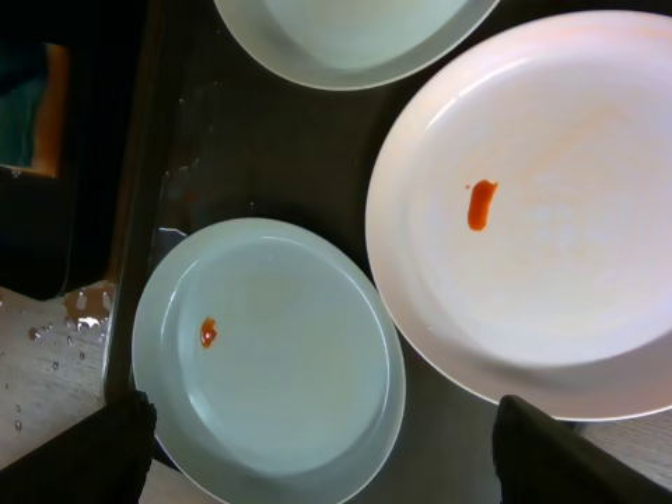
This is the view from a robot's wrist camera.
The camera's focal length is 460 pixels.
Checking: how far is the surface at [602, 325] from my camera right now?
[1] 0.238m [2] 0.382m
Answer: 1
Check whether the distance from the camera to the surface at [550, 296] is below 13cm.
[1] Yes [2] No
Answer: 2
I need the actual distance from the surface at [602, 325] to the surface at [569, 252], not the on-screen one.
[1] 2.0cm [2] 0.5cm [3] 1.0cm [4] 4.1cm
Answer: 4
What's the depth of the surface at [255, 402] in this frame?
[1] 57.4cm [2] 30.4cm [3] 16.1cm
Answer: 2
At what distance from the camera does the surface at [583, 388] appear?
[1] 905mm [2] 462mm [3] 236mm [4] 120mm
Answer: 3
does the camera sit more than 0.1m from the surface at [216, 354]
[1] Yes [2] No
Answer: 1
